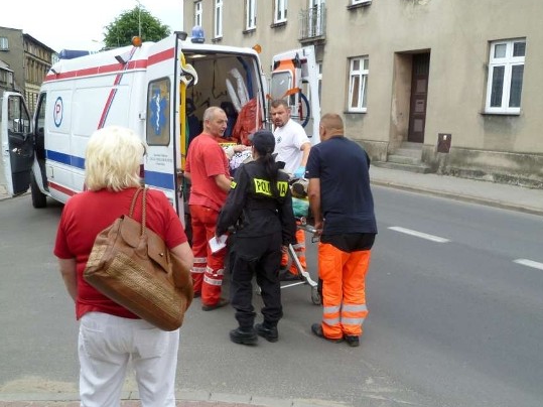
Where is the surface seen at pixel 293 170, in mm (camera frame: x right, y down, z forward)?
(248, -367, 6867)

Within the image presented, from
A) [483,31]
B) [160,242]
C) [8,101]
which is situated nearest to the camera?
[160,242]

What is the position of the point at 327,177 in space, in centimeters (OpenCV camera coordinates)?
(44, -20, 475)

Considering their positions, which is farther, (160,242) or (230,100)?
(230,100)

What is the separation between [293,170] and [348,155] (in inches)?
86.1

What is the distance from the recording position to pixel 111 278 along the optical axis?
2.36 metres

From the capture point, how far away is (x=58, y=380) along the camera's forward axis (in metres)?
3.99

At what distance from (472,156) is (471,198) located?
345 centimetres

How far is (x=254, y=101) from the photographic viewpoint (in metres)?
7.86

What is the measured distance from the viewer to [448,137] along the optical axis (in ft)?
55.2

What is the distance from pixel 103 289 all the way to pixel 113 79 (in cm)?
554

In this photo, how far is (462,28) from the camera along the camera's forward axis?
53.7 ft

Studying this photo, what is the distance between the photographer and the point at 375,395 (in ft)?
12.9

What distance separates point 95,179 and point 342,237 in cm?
250

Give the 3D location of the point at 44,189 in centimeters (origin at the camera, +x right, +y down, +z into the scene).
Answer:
(-393, -24, 1050)

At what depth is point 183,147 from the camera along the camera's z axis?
6.42 metres

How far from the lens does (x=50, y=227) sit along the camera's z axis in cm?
937

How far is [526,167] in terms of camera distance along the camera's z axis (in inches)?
575

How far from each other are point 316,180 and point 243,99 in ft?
12.2

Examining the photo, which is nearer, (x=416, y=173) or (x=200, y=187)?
(x=200, y=187)

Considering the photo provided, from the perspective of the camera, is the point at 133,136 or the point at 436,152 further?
the point at 436,152

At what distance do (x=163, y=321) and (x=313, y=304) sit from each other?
3441 millimetres

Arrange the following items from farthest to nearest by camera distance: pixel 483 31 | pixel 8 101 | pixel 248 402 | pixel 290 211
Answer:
pixel 483 31 → pixel 8 101 → pixel 290 211 → pixel 248 402
